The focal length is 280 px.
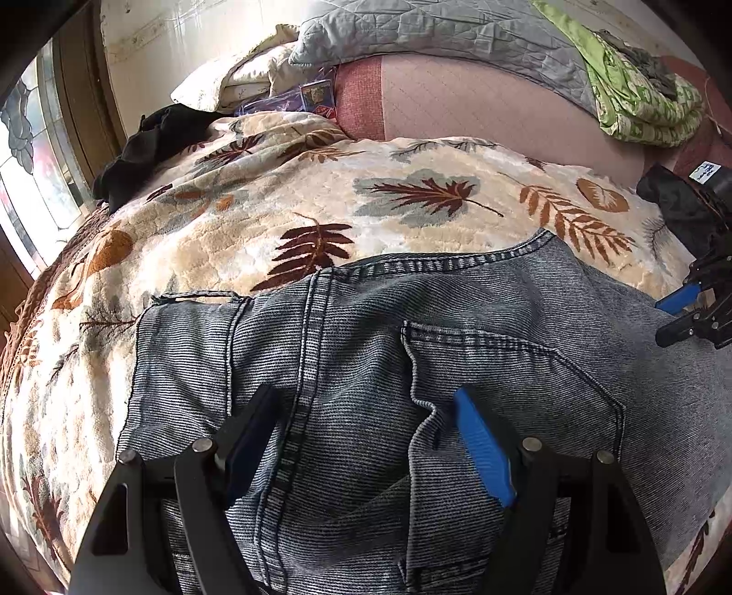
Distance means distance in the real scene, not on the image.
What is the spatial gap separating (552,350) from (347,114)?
516 mm

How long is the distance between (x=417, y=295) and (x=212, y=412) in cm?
11.0

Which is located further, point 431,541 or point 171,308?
point 171,308

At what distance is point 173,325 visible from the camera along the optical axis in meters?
0.12

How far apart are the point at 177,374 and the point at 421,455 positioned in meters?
0.12

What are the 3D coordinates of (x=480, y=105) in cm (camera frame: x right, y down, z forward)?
(20.8, -37.7, 37.1)

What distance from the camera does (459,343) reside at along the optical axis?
0.13 metres

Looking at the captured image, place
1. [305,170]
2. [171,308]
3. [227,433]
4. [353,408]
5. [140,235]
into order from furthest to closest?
[305,170], [140,235], [171,308], [353,408], [227,433]

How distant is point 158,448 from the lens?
93 millimetres

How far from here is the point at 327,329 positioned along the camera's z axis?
0.399ft

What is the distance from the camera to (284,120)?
0.41 metres

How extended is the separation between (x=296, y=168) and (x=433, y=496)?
1.203 feet

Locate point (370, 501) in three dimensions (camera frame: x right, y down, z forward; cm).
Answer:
(0.2, 6.9, 8.7)

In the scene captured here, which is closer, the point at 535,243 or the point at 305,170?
the point at 535,243

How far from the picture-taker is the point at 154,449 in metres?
0.09

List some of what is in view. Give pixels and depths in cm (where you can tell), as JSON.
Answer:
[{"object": "green cloth", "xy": [641, 100]}, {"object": "leaf-patterned blanket", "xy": [284, 214], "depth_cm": 25.0}, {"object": "grey quilt", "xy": [411, 32]}, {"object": "black garment", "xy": [151, 146], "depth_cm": 36.7}]

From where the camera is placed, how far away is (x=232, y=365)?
4.48 inches

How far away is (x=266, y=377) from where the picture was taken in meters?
0.11
